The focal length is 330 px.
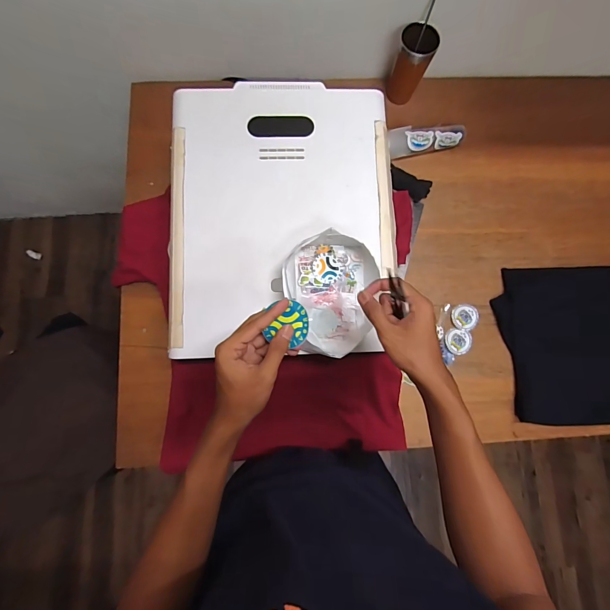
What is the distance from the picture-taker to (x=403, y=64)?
2.432 feet

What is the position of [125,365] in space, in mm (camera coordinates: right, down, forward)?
(-379, 128, 694)

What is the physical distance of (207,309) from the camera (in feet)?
1.873

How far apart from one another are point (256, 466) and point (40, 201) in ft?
5.632

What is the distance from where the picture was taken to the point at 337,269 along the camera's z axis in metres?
0.574

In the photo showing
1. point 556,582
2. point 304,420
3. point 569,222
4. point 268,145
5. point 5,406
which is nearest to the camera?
point 268,145

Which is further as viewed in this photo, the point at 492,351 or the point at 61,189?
the point at 61,189

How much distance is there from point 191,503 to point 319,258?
0.392m

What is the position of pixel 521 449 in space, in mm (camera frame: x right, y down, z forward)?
(974, 652, 1475)

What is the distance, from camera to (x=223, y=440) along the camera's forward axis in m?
0.363

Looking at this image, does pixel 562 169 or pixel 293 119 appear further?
pixel 562 169

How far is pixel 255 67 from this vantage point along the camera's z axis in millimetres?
907

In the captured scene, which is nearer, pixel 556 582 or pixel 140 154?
pixel 140 154

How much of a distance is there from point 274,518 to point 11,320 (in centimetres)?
170.8

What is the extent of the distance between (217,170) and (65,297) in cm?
135.7

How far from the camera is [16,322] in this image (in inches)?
58.18

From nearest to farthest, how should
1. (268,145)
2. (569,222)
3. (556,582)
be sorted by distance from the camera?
(268,145), (569,222), (556,582)

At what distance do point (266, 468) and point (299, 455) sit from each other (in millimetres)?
69

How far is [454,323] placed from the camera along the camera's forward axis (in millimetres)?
749

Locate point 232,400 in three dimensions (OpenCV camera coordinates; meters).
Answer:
(-0.080, 0.105, 0.363)

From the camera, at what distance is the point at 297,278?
1.845 feet

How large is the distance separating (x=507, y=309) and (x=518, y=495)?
1.216 meters

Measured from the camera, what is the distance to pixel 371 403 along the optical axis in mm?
679
